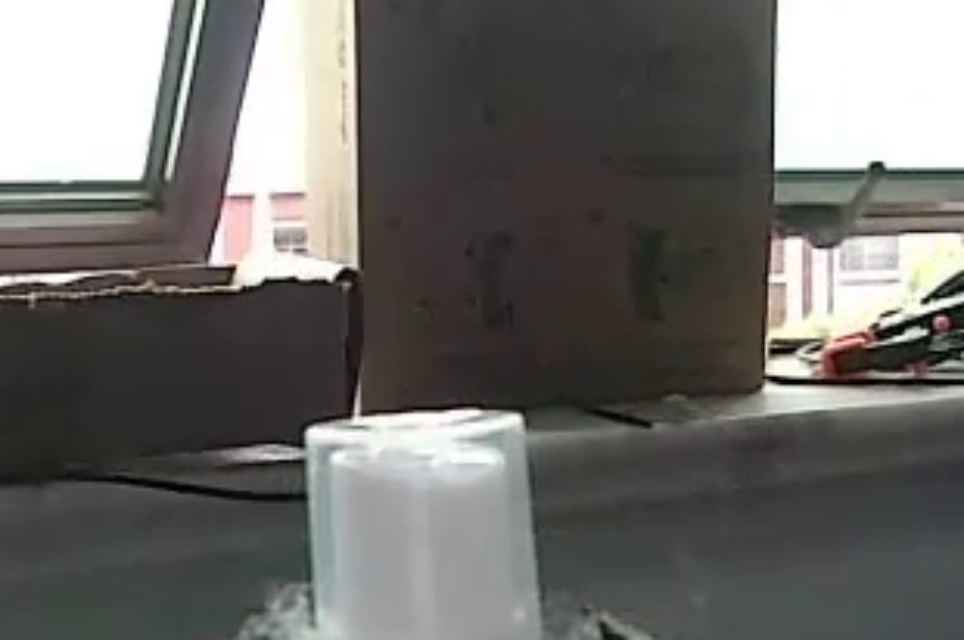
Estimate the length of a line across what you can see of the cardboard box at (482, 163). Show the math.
True span ≈ 19.2 cm
Endpoints: (309, 163), (772, 163)
Span in the image = 772 - 309 = 463 px
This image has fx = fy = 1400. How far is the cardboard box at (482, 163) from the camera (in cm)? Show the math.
Depth = focal length * true span / span in the image = 1400 * 19.2 / 463 = 58.1 cm
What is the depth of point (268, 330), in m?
0.429
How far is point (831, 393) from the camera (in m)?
0.591
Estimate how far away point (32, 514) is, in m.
0.418
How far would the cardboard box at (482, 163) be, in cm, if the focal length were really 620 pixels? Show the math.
Depth = focal length * true span / span in the image = 620 * 19.2 / 463 = 25.7 cm
